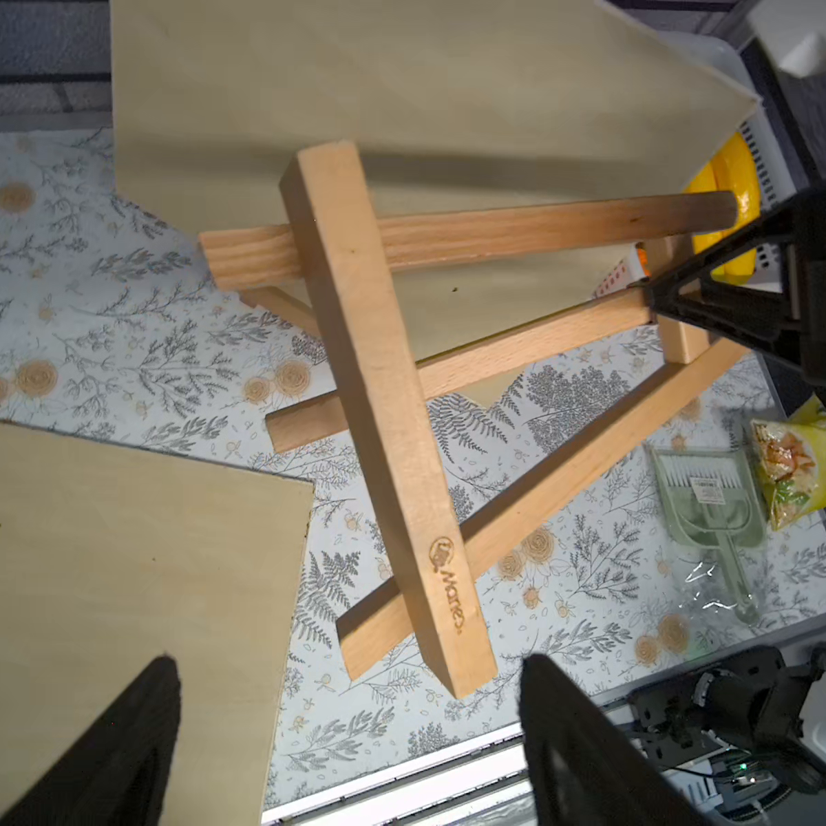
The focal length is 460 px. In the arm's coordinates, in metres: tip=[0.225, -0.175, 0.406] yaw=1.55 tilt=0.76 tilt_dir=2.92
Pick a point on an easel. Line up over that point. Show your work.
Easel: at (340, 248)
Spot straight below the gripper: (275, 573)
Error right in the picture ≈ 0.003 m
Error up in the picture ≈ 0.110 m
Picture right, in the arm's axes = (cos(yaw), sin(yaw)) = (cos(1.55), sin(1.55)) = (0.021, 1.000)
Picture up, in the arm's axes = (-sin(yaw), cos(yaw)) = (-1.000, 0.021)
Move = error right · picture right + error up · picture up = 0.003 · (0.021, 1.000) + 0.110 · (-1.000, 0.021) = (-0.110, 0.005) m
New position = tip + move = (0.225, -0.175) + (-0.110, 0.005) = (0.115, -0.170) m
Distance to move = √((-0.110)² + 0.005²) = 0.110 m
Lined up already (within 0.02 m)? 0.110 ≥ 0.02, so no
